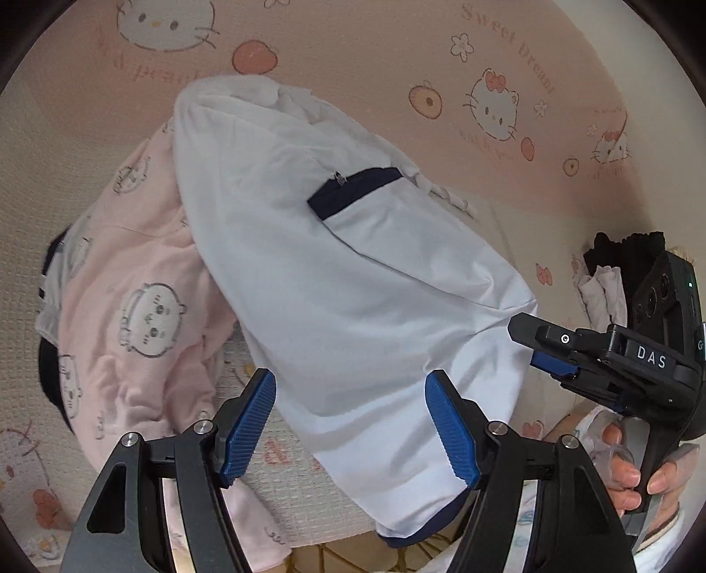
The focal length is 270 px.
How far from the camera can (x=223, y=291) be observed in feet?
0.55

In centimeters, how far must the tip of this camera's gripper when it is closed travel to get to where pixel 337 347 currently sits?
3.9

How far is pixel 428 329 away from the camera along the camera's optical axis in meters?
0.17

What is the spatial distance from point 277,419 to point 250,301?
8.4 centimetres

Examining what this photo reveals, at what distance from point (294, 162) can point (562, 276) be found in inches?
17.00

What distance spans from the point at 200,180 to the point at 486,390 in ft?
0.81

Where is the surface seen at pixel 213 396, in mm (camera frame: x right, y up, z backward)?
(-90, -65, -156)

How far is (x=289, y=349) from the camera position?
0.551 ft

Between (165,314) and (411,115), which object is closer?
(165,314)

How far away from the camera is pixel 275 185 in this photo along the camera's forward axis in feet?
0.56

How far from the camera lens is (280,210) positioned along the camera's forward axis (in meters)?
0.17

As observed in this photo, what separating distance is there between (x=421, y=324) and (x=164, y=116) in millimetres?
357

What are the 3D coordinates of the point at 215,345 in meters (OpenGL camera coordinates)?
(-0.090, -0.031, -0.165)

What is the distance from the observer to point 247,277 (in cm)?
16.5

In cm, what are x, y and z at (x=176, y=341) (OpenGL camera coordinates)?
(-11.1, -2.7, -14.7)

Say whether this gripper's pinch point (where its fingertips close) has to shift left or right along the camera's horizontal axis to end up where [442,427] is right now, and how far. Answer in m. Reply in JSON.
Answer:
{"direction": "right", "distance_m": 0.034}

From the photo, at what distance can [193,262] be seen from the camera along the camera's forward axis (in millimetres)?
166

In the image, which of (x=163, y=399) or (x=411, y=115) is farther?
(x=411, y=115)

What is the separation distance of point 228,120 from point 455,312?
231 mm

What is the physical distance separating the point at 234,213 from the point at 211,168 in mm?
50

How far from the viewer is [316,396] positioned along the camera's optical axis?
0.564ft

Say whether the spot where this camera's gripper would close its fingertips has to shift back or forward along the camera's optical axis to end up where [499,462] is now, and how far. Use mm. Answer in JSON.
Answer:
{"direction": "back", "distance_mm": 75}

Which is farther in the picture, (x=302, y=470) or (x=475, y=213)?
(x=475, y=213)

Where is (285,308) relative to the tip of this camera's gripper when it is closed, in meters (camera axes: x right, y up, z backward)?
(-0.040, 0.029, -0.035)

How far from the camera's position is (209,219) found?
0.547ft
